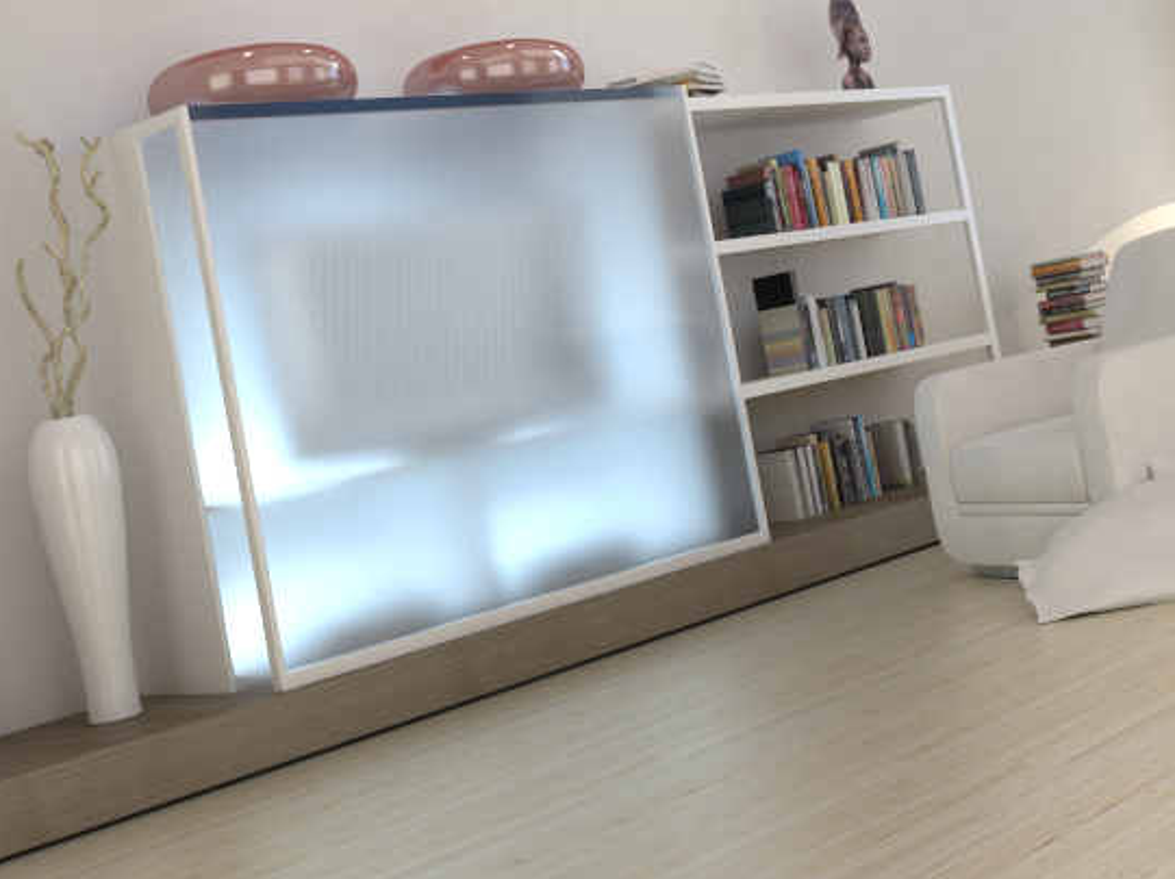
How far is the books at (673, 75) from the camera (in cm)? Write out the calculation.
Edges: (607, 81), (723, 86)
Actual size ≈ 38.3 cm
Size in the image = √((723 - 607)² + (86 - 81)²) = 116 px
Focal length ≈ 1930 px
Distance from the camera = focal length · actual size / size in the image = 1930 · 38.3 / 116 = 637.2 cm
